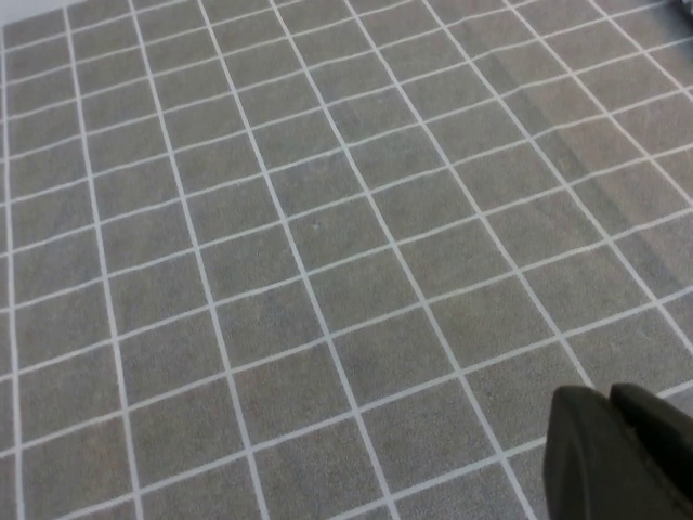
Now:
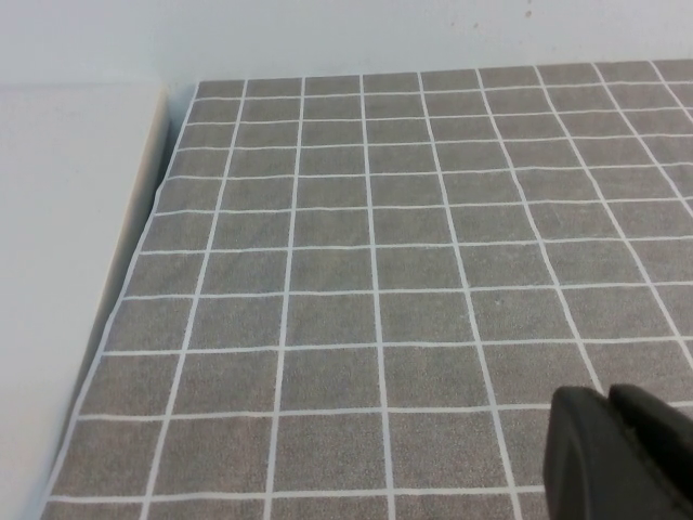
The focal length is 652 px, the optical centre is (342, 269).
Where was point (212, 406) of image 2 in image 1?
[59, 423]
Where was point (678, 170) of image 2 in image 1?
[462, 28]
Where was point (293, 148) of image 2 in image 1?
[73, 101]
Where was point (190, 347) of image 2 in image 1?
[20, 367]
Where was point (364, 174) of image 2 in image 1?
[156, 114]
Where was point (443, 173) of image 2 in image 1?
[238, 92]
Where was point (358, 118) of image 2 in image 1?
[136, 45]
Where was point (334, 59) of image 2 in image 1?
out of view
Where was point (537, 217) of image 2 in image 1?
[338, 120]
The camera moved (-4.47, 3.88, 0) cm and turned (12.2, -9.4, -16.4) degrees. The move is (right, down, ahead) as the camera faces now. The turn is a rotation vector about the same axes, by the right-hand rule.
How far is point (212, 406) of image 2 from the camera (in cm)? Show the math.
Match in image 1: (59, 423)
Lens distortion: small
Corrected for the turn = (59, 423) rotated by (-12.2, 9.4, 16.4) degrees = (114, 489)
Disparity in x = 114 − 212 = -98 px
Pixels from centre = 114 − 342 = -228 px
Depth = (focal length × move right − pixels from centre × move ahead) / disparity = (652 × (-4.47) − (-228) × 0) / (-98) = (-2914.44 − 0) / (-98) = -2914.44 / (-98) = 29.7 cm
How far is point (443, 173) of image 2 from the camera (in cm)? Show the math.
Match in image 1: (238, 92)
Lens distortion: small
Corrected for the turn = (238, 92) rotated by (-12.2, 9.4, 16.4) degrees = (379, 228)
Disparity in x = 379 − 443 = -64 px
Pixels from centre = 379 − 342 = 37 px
Depth = (focal length × move right − pixels from centre × move ahead) / disparity = (652 × (-4.47) − 37 × 0) / (-64) = (-2914.44 − 0) / (-64) = -2914.44 / (-64) = 45.5 cm
